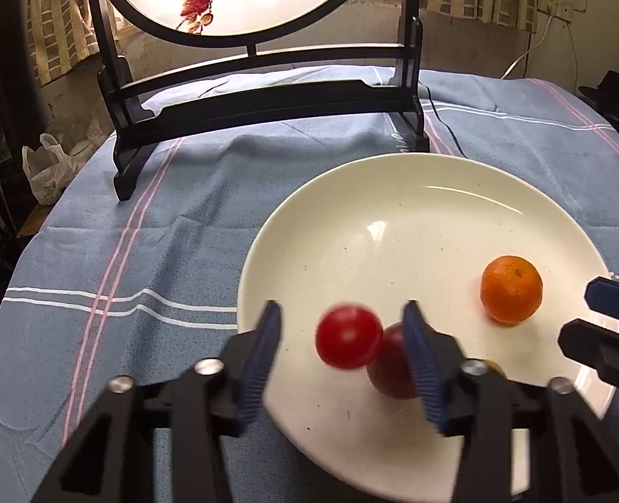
Q: Tell me: the white plate at 446,214 or the black stand at 265,104, which is nearer the camera?
A: the white plate
Q: please estimate depth for the orange mandarin at 511,289
A: 14.9 cm
Q: What's the range from the camera to the spot at 405,54?
A: 26.7 cm
